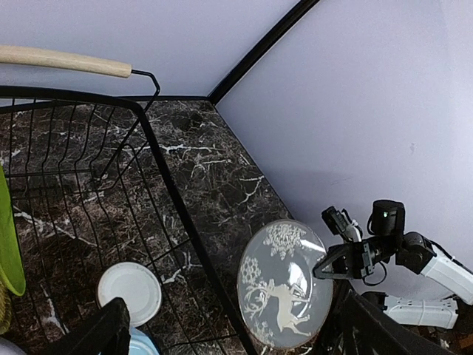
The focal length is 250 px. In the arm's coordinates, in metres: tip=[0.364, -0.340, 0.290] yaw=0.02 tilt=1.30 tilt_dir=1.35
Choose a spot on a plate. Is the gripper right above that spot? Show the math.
Plate: at (284, 302)
Where the gripper would land: (96, 342)
Offset right in the picture: about 0.249 m
Offset up in the picture: about 0.092 m
Picture right, in the arm's axes = (cos(yaw), sin(yaw)) = (cos(0.02), sin(0.02)) = (1.000, 0.020)
Picture up, in the arm's axes = (-sin(yaw), cos(yaw)) = (-0.020, 1.000)
Move = offset right * picture right + offset up * picture up = 0.249 * (1.000, 0.020) + 0.092 * (-0.020, 1.000) = (0.247, 0.097) m
New position = tip + move = (0.364, -0.340) + (0.247, 0.097) = (0.611, -0.243) m
Distance to move = sqrt(0.247^2 + 0.097^2) = 0.265 m
Lined up (within 0.02 m)? 0.265 >= 0.02, so no
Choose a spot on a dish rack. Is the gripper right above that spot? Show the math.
Dish rack: at (97, 203)
Where the gripper would land: (96, 342)
Offset right in the picture: about -0.052 m
Offset up in the picture: about 0.201 m
Picture right, in the arm's axes = (cos(yaw), sin(yaw)) = (cos(0.02), sin(0.02)) = (1.000, 0.020)
Picture up, in the arm's axes = (-sin(yaw), cos(yaw)) = (-0.020, 1.000)
Move = offset right * picture right + offset up * picture up = -0.052 * (1.000, 0.020) + 0.201 * (-0.020, 1.000) = (-0.056, 0.200) m
New position = tip + move = (0.364, -0.340) + (-0.056, 0.200) = (0.308, -0.140) m
Distance to move = sqrt((-0.056)^2 + 0.200^2) = 0.208 m
Lined up (within 0.02 m)? 0.208 >= 0.02, so no
